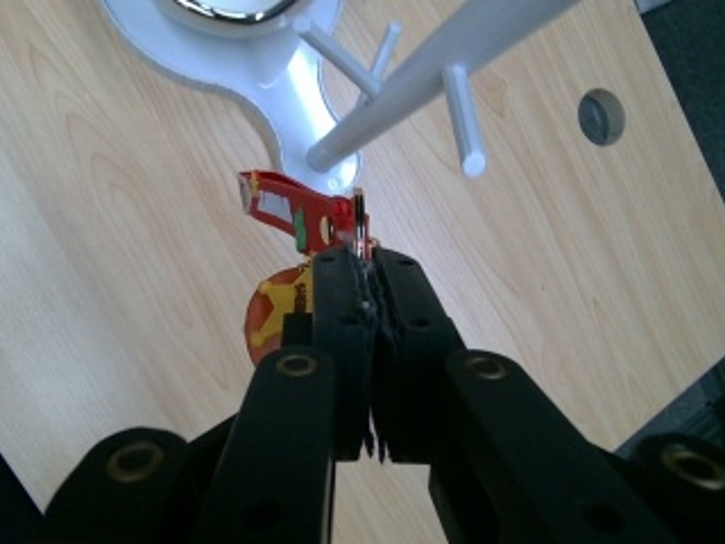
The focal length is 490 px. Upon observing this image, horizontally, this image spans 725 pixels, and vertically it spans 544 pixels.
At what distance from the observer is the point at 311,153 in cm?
32.6

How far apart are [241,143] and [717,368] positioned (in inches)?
58.73

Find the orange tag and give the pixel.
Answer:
(273, 316)

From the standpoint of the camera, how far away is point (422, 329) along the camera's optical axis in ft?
0.265

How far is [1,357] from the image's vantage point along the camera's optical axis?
0.926ft

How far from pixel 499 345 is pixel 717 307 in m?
0.229

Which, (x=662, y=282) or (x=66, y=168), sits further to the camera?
(x=662, y=282)

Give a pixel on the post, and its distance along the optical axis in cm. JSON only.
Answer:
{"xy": [431, 69], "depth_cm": 17.5}

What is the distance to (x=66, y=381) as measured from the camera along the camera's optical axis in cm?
29.4

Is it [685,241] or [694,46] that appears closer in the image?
[685,241]

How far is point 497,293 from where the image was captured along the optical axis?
1.311 feet

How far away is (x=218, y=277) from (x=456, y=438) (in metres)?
0.276

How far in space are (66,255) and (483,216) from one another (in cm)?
29.9

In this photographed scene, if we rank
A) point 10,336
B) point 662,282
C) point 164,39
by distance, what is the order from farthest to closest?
1. point 662,282
2. point 164,39
3. point 10,336

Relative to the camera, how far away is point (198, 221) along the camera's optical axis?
322mm

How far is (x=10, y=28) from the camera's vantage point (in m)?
0.286

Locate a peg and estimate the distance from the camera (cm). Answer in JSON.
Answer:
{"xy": [463, 125], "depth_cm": 15.0}

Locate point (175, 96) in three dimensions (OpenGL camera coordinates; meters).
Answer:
(-0.125, 0.117, -0.318)

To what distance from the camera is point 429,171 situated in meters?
0.378

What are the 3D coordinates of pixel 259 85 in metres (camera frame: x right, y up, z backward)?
(-0.070, 0.126, -0.326)
